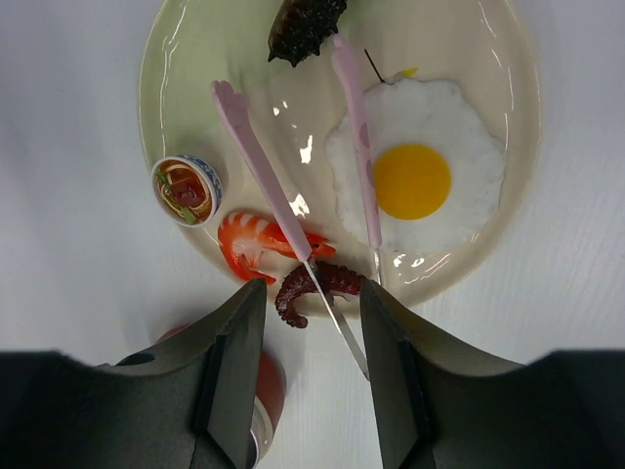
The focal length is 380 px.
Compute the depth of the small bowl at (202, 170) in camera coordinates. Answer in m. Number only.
0.20
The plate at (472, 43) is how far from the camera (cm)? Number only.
17
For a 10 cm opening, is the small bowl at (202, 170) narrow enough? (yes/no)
Yes.
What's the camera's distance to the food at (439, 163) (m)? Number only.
0.19
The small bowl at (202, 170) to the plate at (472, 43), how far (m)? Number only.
0.14
